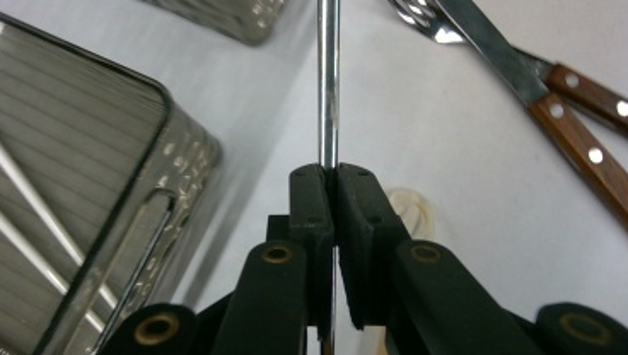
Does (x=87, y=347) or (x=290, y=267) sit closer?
(x=290, y=267)

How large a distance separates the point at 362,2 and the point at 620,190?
158 millimetres

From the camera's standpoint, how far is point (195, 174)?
17.3 centimetres

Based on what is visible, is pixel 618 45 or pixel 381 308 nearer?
pixel 381 308

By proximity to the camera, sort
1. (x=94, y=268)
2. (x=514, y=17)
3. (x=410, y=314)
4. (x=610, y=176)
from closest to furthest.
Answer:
(x=410, y=314)
(x=94, y=268)
(x=610, y=176)
(x=514, y=17)

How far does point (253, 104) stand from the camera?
0.660 feet

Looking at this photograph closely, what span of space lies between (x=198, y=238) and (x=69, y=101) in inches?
4.27

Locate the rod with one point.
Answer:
[328, 67]

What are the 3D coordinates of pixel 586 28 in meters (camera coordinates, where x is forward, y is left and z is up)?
(0.199, -0.144, 0.079)

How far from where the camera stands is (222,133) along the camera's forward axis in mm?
200

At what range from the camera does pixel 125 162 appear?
197mm

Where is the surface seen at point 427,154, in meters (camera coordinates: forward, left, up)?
(0.195, -0.059, 0.012)

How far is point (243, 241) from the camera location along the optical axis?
193 mm

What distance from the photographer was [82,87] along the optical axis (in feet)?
0.665

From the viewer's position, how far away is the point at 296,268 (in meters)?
0.067

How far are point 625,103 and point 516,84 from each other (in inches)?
1.96

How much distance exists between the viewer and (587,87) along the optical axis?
0.608 feet

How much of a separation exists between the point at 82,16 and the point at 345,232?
21.8 cm
